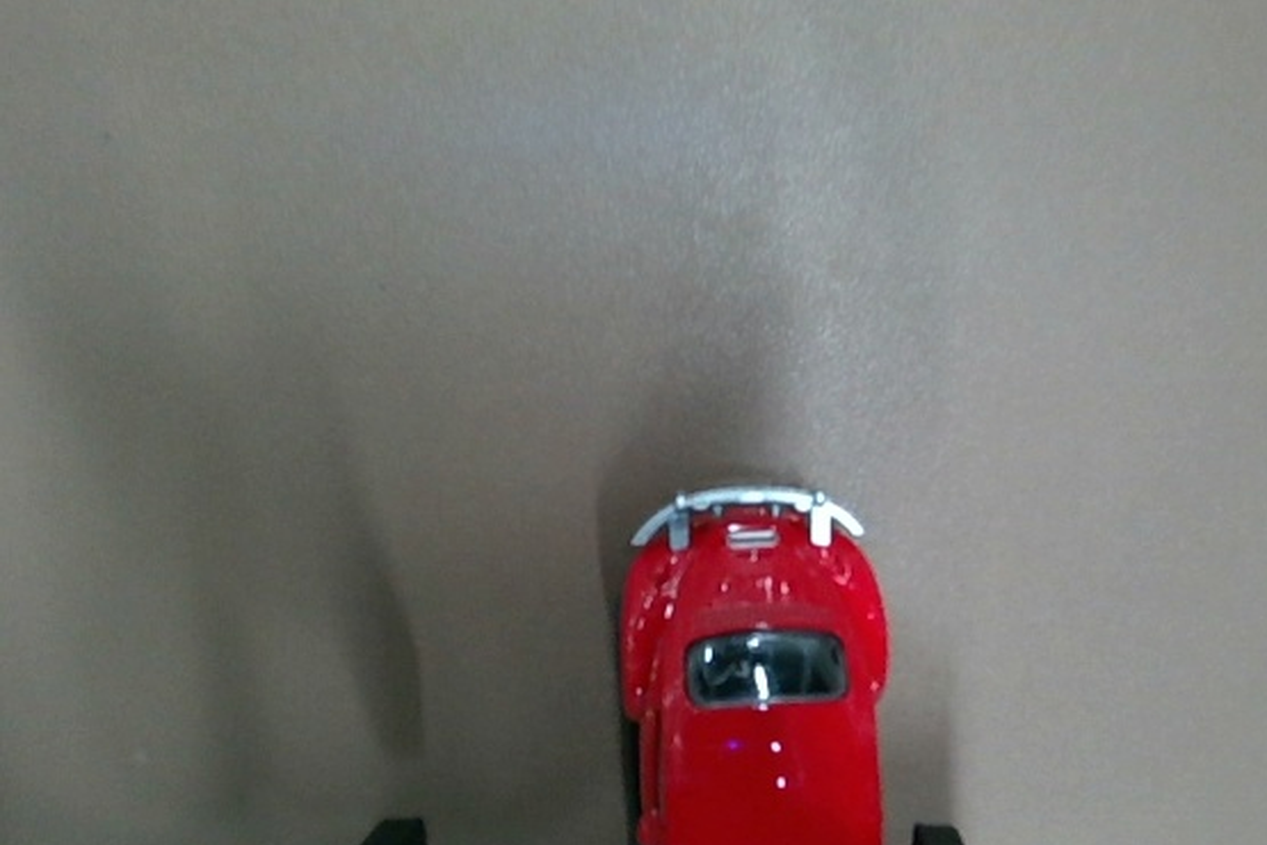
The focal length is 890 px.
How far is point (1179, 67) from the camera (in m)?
0.148
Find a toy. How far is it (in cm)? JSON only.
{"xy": [754, 629], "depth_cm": 13.0}
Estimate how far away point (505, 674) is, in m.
0.155
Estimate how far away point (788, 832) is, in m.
0.126
